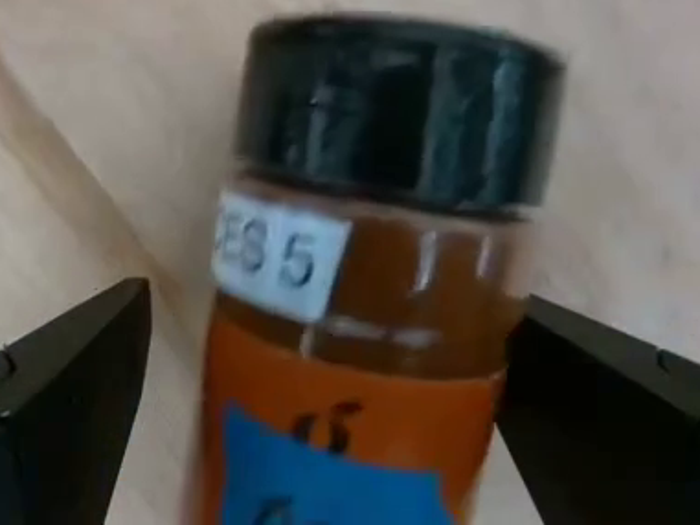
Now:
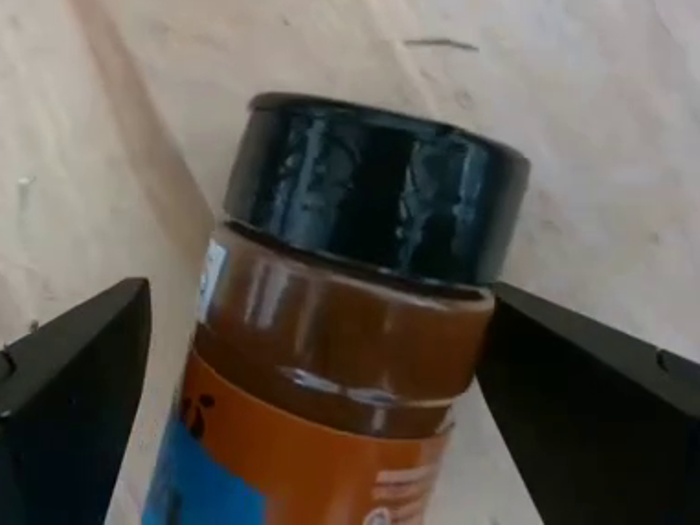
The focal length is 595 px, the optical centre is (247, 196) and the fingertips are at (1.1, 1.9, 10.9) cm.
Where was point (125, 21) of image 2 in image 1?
out of view
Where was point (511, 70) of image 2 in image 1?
out of view
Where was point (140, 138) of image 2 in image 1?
[6, 114]
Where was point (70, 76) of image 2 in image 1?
out of view
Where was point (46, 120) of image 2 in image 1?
out of view
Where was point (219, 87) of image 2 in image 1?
[76, 43]
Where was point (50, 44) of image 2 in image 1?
out of view
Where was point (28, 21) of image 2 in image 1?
out of view
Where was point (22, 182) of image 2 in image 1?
out of view
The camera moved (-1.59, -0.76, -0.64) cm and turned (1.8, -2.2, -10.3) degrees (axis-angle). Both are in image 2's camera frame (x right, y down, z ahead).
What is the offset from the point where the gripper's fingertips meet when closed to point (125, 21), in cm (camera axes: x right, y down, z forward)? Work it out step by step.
Match in image 1: out of view, so can't triangulate
Estimated depth: about 11.6 cm
Right of the camera = (x - centre x) * depth / focal length = (125 - 247) * 11.6 / 595 = -2.4 cm
Down from the camera = (y - centre y) * depth / focal length = (21 - 196) * 11.6 / 595 = -3.4 cm
From the fingertips = (right, down, depth) - fingertips = (-2.4, -3.4, 11.6) - (1.1, 1.9, 10.9) = (-3.5, -5.3, 0.7) cm
Between the fingers? no
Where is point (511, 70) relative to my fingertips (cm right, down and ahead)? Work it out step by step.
Match in image 1: out of view, so can't triangulate
Estimated depth: about 10.8 cm
Right of the camera = (x - centre x) * depth / focal length = (511 - 247) * 10.8 / 595 = 4.8 cm
Down from the camera = (y - centre y) * depth / focal length = (70 - 196) * 10.8 / 595 = -2.3 cm
From the fingertips = (right, down, depth) - fingertips = (4.8, -2.3, 10.8) - (1.1, 1.9, 10.9) = (3.7, -4.2, -0.1) cm
Between the fingers? no
